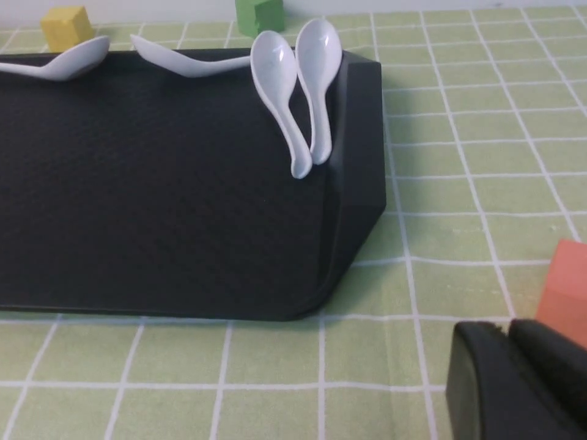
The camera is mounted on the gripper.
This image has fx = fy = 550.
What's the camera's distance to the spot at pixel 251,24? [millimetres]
It's roughly 582 millimetres from the lens.
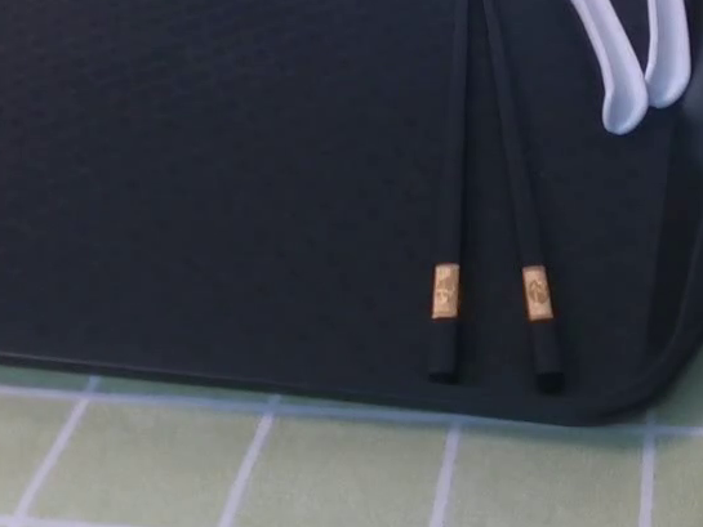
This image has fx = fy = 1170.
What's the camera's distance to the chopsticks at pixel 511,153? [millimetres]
It's roughly 374 millimetres from the lens.
